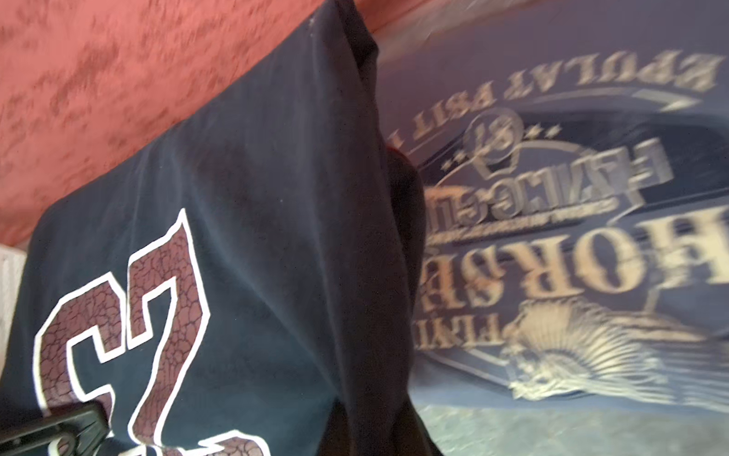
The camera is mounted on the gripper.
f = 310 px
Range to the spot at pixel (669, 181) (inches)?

Approximately 7.0 inches.

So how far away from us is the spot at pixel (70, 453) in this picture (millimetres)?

188 millimetres.

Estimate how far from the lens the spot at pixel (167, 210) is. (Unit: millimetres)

Its depth is about 176 millimetres.

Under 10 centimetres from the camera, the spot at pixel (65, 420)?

Nope

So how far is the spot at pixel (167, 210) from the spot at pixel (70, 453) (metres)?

It's about 0.143 metres.

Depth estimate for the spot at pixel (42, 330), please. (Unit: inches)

Looks like 8.2 inches.

